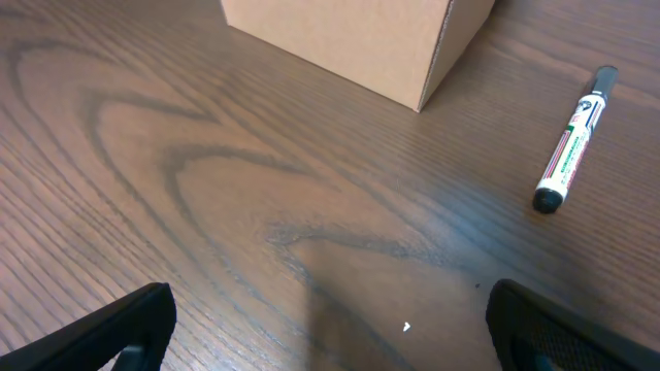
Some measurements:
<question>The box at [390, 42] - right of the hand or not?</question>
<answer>yep</answer>
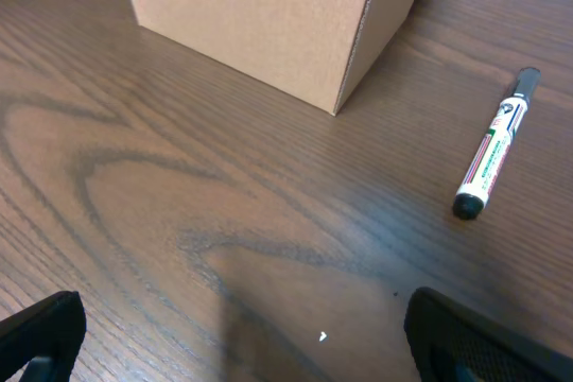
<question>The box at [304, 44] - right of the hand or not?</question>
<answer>yep</answer>
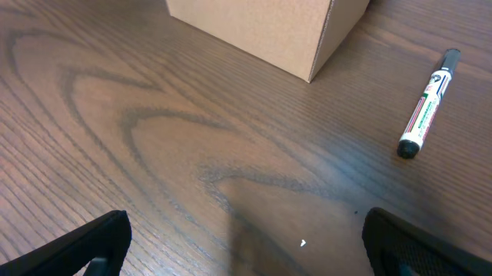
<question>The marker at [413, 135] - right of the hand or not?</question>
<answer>yep</answer>
